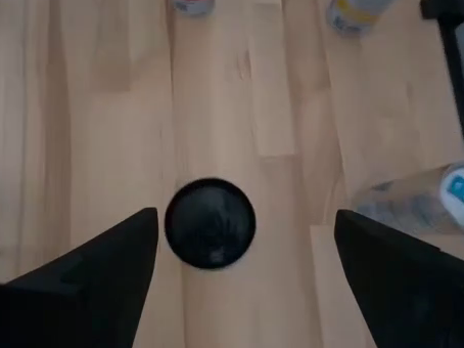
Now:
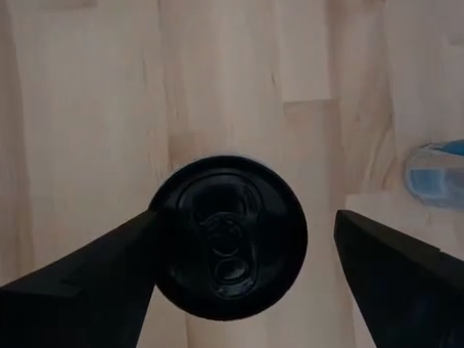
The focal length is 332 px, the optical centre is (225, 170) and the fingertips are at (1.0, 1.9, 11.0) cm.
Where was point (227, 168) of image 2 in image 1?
[215, 187]
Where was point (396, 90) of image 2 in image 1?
[343, 149]
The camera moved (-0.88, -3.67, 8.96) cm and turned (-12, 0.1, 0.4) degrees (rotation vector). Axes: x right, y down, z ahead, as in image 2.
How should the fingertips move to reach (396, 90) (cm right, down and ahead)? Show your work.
Same point in image 1: (343, 149)
Lens distortion: small
Without the rotation = (343, 149) rotated by (12, -0.1, -0.4) degrees = (346, 76)
Parallax in x = 346 − 396 = -50 px
Pixels from centre = 346 − 225 = 121 px
Depth = (focal length × move right − pixels from centre × move ahead) / parallax = (332 × (-0.88) − 121 × 8.96) / (-50) = (-292.16 − 1084.16) / (-50) = -1376.32 / (-50) = 27.5 cm
Right of the camera = (x − centre x) × depth / focal length = (396 − 225) × 27.5 / 332 = 14.2 cm
Down from the camera = (y − centre y) × depth / focal length = (90 − 170) × 27.5 / 332 = -6.6 cm
From the fingertips = (right, down, depth) − fingertips = (14.2, -6.6, 27.5) − (1.0, 1.9, 11.0) = (13.2, -8.5, 16.5) cm
Between the fingers? no
